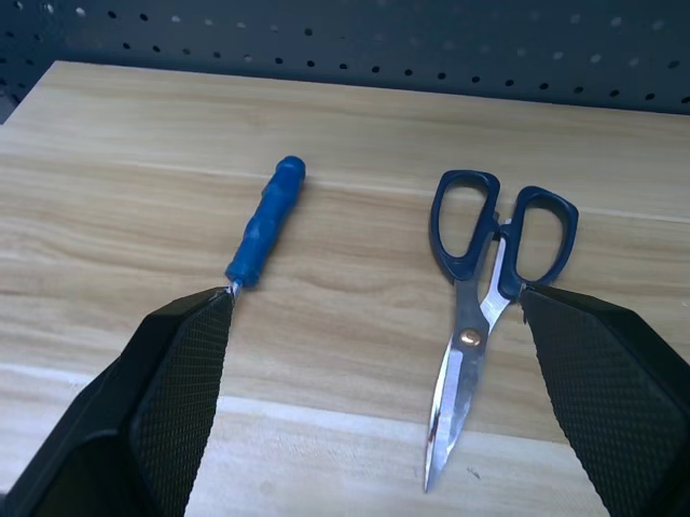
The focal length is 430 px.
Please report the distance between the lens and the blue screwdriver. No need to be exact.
10 inches
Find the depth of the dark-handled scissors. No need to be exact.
9 inches
